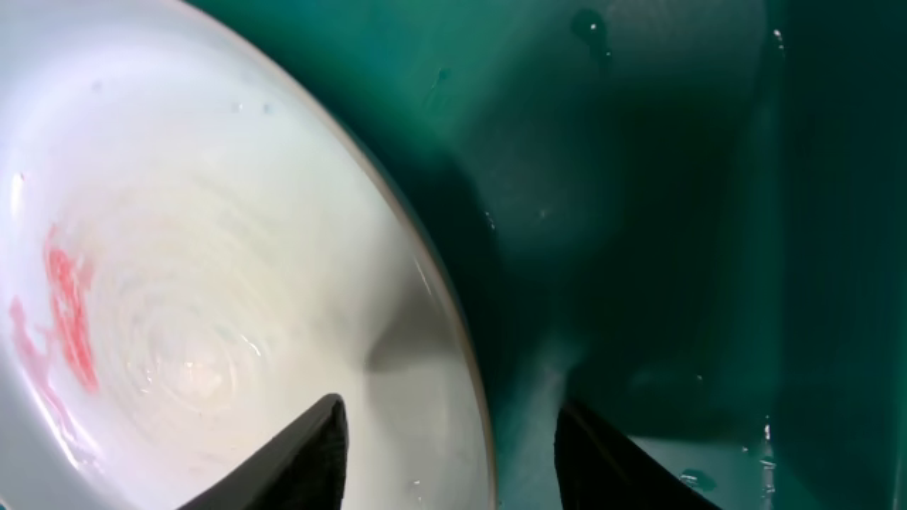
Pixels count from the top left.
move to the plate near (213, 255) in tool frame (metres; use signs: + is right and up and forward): -0.059, +0.023, +0.032
